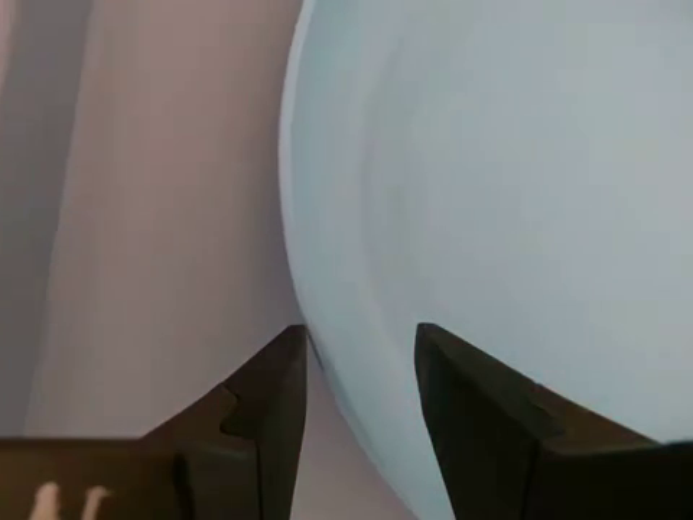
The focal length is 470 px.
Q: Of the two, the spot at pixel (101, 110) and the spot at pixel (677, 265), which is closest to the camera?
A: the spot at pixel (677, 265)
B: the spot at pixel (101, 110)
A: B: the spot at pixel (101, 110)
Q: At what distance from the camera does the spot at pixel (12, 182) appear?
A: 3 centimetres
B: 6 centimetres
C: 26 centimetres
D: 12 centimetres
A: D: 12 centimetres
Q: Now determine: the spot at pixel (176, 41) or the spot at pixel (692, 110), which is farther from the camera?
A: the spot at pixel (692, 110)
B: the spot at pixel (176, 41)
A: A: the spot at pixel (692, 110)
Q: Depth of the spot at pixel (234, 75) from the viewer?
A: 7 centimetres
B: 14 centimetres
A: B: 14 centimetres
